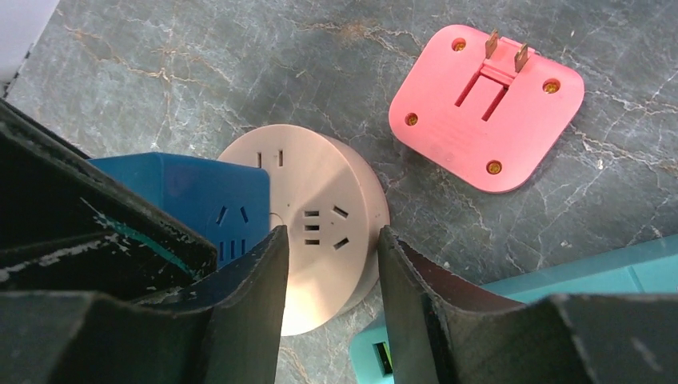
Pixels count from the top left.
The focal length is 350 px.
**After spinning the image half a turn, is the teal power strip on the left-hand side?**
Yes.

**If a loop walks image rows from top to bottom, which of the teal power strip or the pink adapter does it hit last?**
The teal power strip.

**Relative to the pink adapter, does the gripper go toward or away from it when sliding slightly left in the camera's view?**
Away from.

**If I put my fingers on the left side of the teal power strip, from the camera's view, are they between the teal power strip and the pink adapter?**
Yes.

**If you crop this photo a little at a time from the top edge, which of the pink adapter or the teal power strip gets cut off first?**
The pink adapter.

